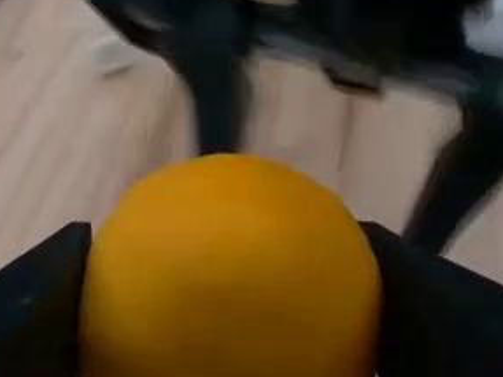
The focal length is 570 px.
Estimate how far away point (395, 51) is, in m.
0.174
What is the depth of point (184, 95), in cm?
45.2
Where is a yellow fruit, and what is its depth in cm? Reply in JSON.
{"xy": [232, 297], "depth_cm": 7.8}
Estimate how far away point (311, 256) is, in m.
0.081
